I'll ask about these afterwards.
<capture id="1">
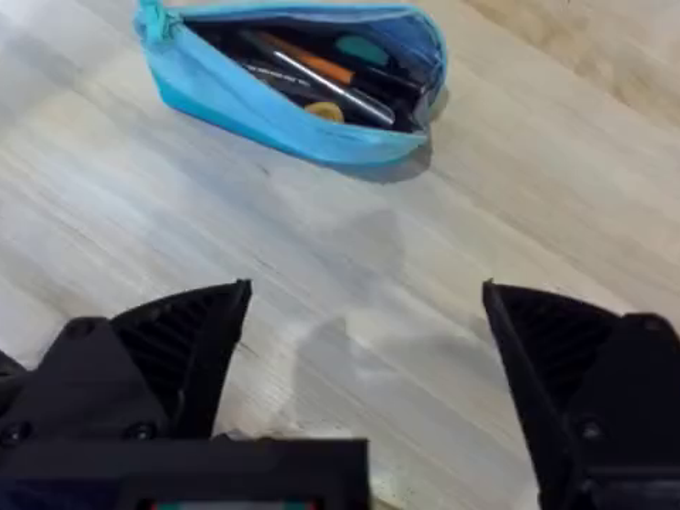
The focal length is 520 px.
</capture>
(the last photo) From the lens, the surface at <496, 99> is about 42.1 cm away.
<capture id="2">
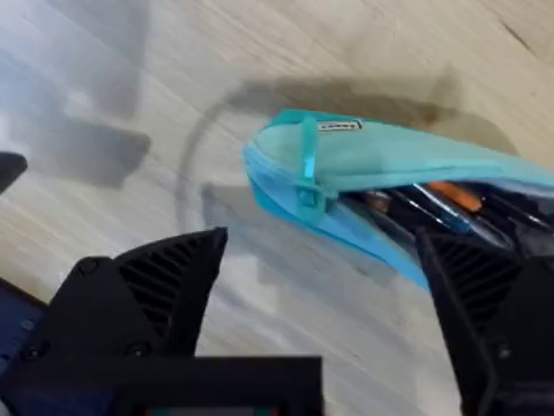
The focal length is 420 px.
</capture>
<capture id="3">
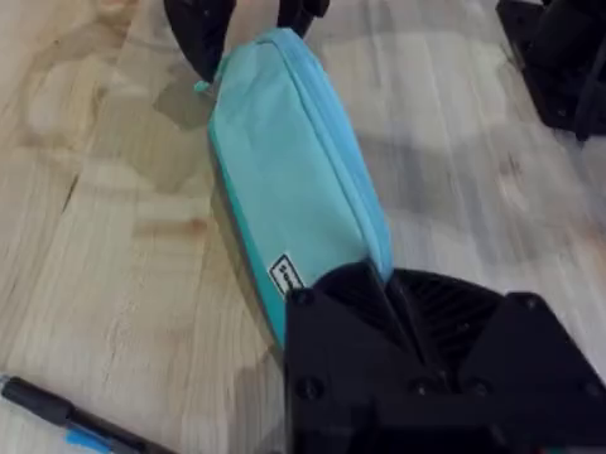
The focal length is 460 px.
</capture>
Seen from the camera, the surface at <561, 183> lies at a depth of 39.1 cm.
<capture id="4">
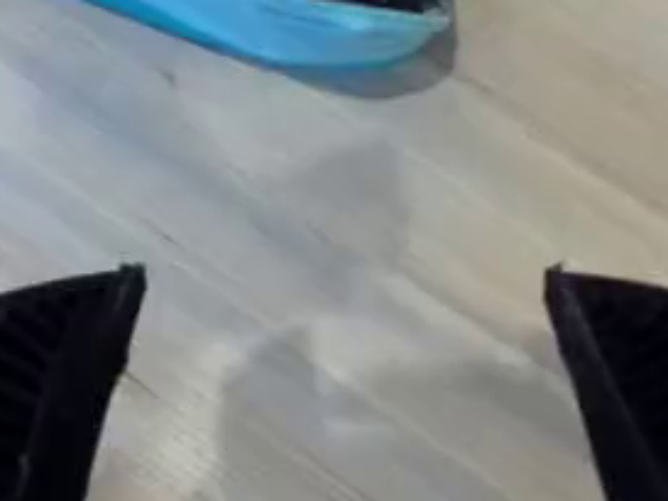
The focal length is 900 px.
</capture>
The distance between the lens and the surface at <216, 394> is 41.4 cm.
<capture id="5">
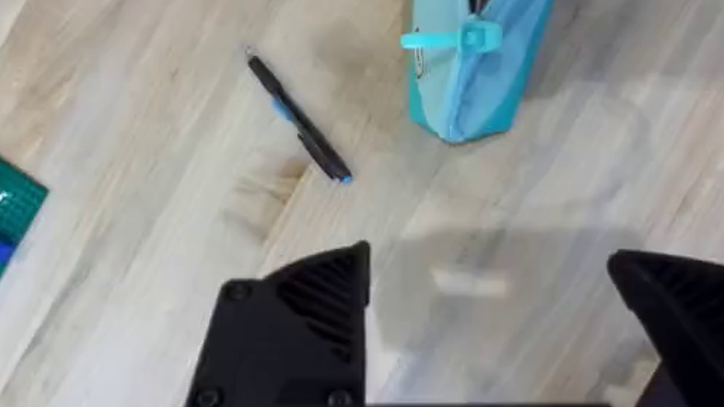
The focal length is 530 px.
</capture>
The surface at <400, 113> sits 41.7 cm from the camera.
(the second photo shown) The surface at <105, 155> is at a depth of 32.2 cm.
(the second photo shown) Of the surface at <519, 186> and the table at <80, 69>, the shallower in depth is the surface at <519, 186>.
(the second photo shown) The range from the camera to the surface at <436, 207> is 28.4 cm.
